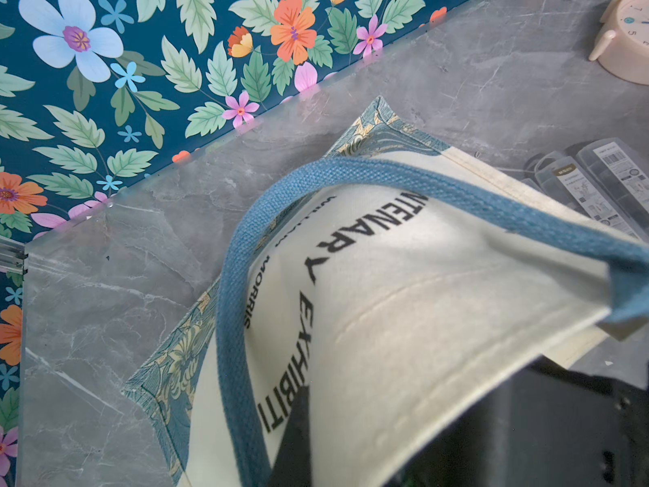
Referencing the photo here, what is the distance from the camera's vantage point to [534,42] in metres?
0.41

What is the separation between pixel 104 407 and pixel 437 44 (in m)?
0.69

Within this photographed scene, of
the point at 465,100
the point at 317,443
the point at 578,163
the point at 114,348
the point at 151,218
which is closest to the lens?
the point at 317,443

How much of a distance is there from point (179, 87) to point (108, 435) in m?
0.44

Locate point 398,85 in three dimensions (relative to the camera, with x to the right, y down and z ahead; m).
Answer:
(0.116, -0.235, 0.434)

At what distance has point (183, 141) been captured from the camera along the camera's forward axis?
17.85 inches

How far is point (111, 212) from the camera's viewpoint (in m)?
0.46

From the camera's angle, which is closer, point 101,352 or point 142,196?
point 101,352

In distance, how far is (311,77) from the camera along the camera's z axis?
0.46 metres

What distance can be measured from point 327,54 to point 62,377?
1.956 ft

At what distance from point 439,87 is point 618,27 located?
211 millimetres

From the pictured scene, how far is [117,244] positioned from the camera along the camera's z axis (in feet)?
1.41

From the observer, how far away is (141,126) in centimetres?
40.9

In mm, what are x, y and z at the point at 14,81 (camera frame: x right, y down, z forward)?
(-366, -180, 315)

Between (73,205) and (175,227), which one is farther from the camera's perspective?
(73,205)

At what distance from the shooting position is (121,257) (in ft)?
1.37

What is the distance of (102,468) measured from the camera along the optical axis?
315mm
